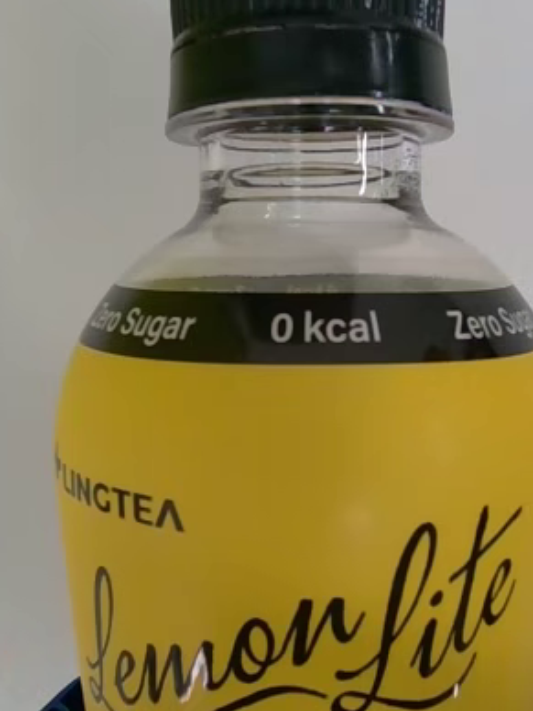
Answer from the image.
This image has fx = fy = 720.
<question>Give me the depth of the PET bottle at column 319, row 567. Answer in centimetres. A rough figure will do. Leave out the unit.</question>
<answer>7</answer>
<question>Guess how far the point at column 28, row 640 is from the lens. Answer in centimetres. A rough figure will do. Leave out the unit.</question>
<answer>16</answer>
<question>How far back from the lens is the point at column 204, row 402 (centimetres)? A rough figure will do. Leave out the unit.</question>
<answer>7</answer>
